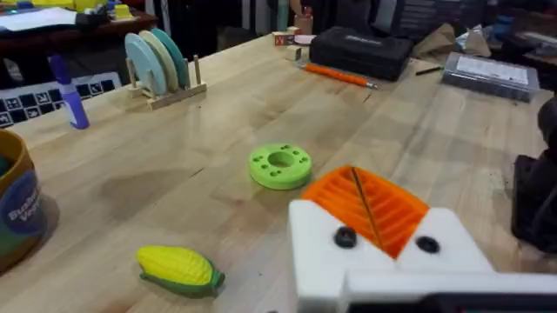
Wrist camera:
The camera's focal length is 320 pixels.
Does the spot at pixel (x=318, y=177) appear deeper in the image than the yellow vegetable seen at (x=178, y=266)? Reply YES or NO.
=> YES
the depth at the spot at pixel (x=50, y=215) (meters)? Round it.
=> 0.37 meters
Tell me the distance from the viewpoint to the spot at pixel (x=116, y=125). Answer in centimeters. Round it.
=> 53 centimeters
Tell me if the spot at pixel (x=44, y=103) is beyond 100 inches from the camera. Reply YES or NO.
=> NO
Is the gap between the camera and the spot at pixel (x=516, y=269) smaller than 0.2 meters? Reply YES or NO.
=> NO
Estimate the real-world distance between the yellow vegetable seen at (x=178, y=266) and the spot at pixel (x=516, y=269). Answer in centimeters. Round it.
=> 36 centimeters
